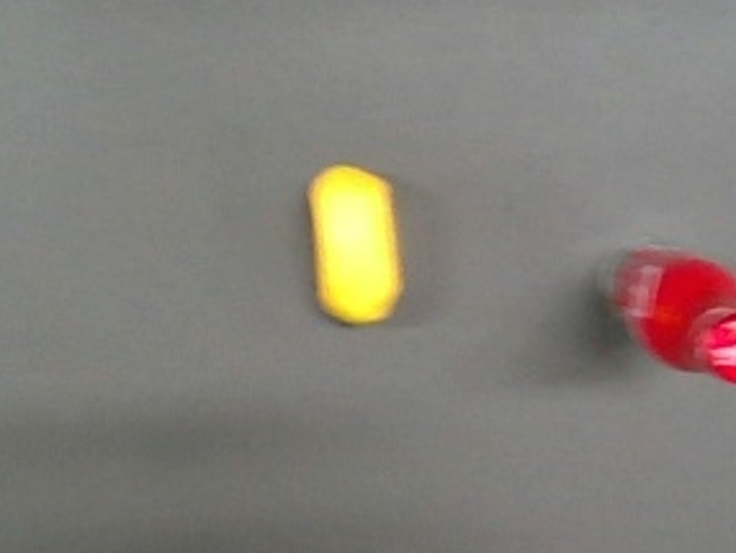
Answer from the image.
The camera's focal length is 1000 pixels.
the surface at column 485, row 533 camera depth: 57 centimeters
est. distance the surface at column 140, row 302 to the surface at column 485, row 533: 24 centimeters
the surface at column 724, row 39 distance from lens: 53 centimeters
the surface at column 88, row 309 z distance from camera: 56 centimeters
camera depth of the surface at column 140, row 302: 56 centimeters
